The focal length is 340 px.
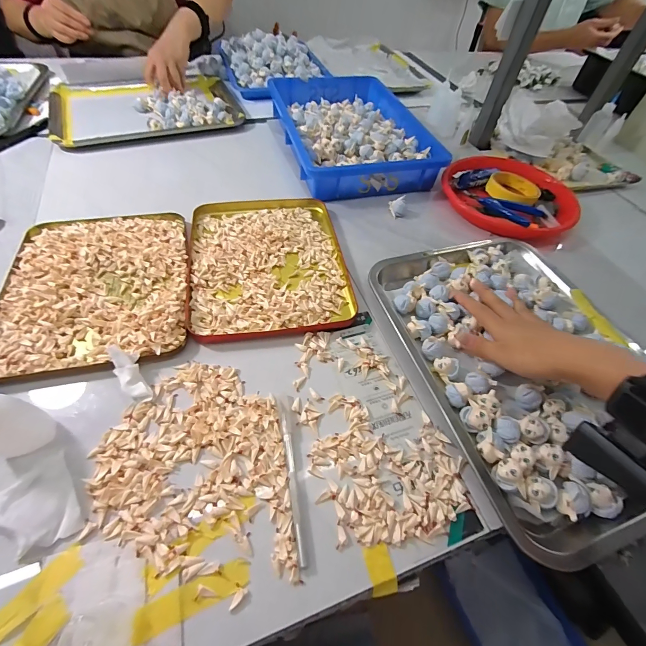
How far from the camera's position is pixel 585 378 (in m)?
0.263

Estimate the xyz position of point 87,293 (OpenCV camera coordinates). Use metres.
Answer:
(-0.281, -0.035, 0.401)

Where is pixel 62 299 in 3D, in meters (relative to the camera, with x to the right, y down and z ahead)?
(-0.299, -0.027, 0.387)

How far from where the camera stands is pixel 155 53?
2.246 ft

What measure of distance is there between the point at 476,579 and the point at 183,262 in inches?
39.32

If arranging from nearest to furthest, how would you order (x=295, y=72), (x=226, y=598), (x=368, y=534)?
(x=226, y=598)
(x=368, y=534)
(x=295, y=72)

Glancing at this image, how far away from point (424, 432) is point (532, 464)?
0.094 metres

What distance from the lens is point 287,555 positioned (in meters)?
0.264

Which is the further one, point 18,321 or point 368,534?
point 18,321

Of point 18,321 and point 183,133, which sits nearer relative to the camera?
point 18,321

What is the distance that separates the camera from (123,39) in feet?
2.947

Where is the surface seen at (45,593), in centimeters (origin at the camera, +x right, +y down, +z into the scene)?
(-19.7, 19.2, 23.9)

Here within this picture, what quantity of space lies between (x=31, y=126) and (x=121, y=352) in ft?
1.964

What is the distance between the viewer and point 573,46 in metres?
1.081

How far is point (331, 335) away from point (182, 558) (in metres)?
0.245

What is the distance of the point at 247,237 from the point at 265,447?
294mm

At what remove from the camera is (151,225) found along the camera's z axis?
47.0cm

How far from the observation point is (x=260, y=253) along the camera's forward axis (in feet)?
1.513

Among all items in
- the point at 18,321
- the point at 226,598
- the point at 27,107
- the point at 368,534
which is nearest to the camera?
the point at 226,598

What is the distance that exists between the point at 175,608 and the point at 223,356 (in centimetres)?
21.3

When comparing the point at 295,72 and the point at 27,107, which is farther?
the point at 295,72

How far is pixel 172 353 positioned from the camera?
1.185 ft

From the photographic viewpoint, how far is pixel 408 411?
346 mm
